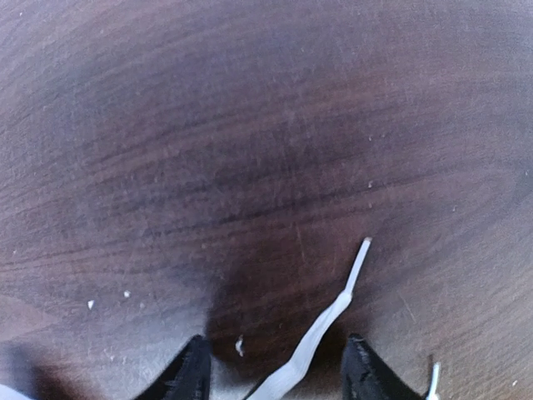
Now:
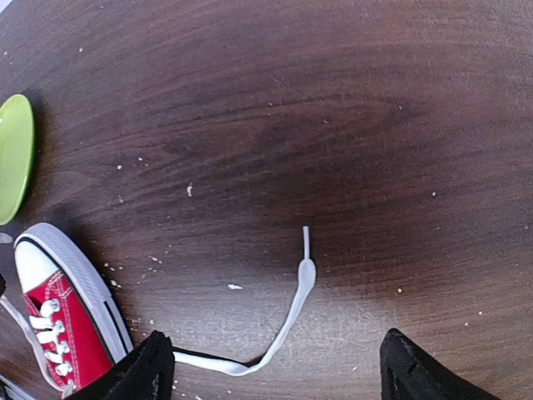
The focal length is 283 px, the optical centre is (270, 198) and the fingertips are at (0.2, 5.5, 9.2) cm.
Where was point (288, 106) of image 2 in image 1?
[402, 187]
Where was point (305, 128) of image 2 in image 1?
[432, 224]
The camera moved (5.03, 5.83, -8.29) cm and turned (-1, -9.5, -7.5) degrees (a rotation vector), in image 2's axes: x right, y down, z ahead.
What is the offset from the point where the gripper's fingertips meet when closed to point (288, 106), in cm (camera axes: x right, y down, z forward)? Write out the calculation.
Match in image 1: (402, 187)
Lens distortion: small
Corrected for the turn = (402, 187) rotated by (1, 9.5, 7.5) degrees = (465, 203)
Parallax in x = 465 - 288 = 177 px
Pixels from centre = 465 - 270 = 195 px
Depth = (focal length × move right - pixels from centre × move ahead) / parallax = (283 × 5.03 - 195 × (-8.29)) / 177 = (1423.49 - (-1616.55)) / 177 = 3040.04 / 177 = 17.2 cm
Right of the camera ≈ 1.1 cm
Down from the camera ≈ -5.8 cm
From the fingertips = (right, down, depth) - fingertips = (1.1, -5.8, 17.2) - (0.2, 5.5, 9.2) = (0.9, -11.3, 8.0) cm
If I closed now, would that point be between the fingertips? no
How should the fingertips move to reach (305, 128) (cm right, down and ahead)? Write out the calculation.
Match in image 1: (432, 224)
Lens distortion: large, but it mostly cancels out here
Corrected for the turn = (432, 224) rotated by (1, 9.5, 7.5) degrees = (496, 249)
Parallax in x = 496 - 305 = 191 px
Pixels from centre = 496 - 270 = 226 px
Depth = (focal length × move right - pixels from centre × move ahead) / parallax = (283 × 5.03 - 226 × (-8.29)) / 191 = (1423.49 - (-1873.54)) / 191 = 3297.03 / 191 = 17.3 cm
Right of the camera = (x - centre x) × depth / focal length = (305 - 270) × 17.3 / 283 = 2.1 cm
Down from the camera = (y - centre y) × depth / focal length = (128 - 198) × 17.3 / 283 = -4.3 cm
From the fingertips = (right, down, depth) - fingertips = (2.1, -4.3, 17.3) - (0.2, 5.5, 9.2) = (1.9, -9.8, 8.1) cm
If I closed now, would that point be between the fingertips? no
